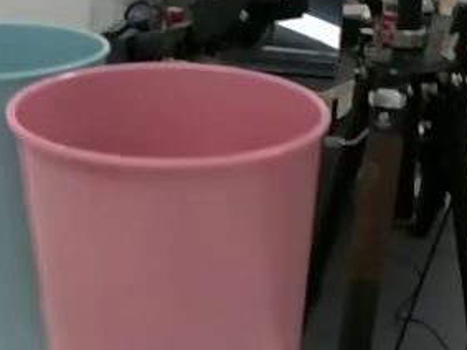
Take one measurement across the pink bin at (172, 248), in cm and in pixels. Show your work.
Real size ≈ 13.7 cm
Edge pixels: (42, 288), (304, 288)
Size in pixels = 304 − 42 = 262 px
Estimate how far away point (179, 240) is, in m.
0.288
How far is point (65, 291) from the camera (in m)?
0.313
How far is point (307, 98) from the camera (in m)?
0.372
